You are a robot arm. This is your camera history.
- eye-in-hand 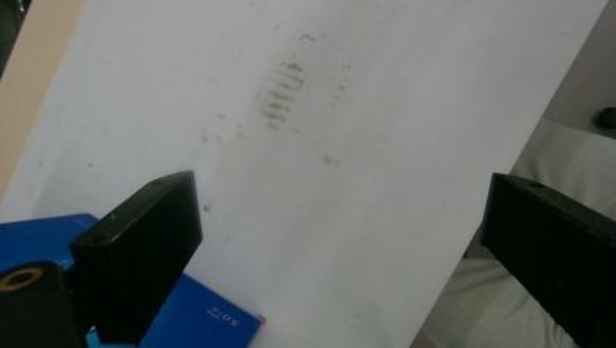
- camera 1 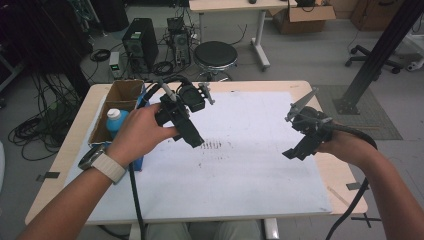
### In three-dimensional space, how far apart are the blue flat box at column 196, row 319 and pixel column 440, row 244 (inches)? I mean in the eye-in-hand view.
Roughly 9.8 in in a straight line.

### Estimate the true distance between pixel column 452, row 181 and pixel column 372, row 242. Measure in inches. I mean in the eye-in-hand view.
About 3.9 in, straight-line.

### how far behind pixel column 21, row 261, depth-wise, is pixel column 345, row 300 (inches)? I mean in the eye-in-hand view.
Just about 2.9 in.

